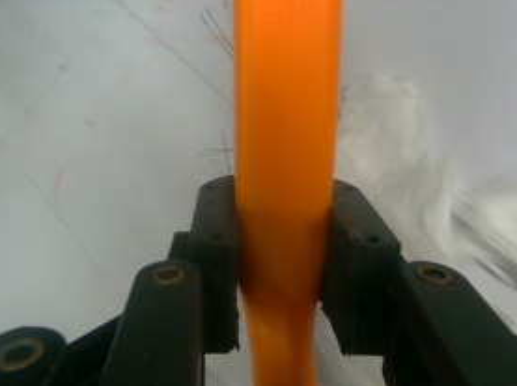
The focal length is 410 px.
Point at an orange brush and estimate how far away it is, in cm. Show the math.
Pixel: (284, 105)
Edges: (236, 188), (331, 188)
Size in pixels = 331 - 236 = 95 px
Actual size ≈ 2.1 cm
Depth = focal length * actual size / size in pixels = 410 * 2.1 / 95 = 9.1 cm
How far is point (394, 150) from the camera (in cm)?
14.5
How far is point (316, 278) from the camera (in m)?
0.092
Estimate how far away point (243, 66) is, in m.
0.083
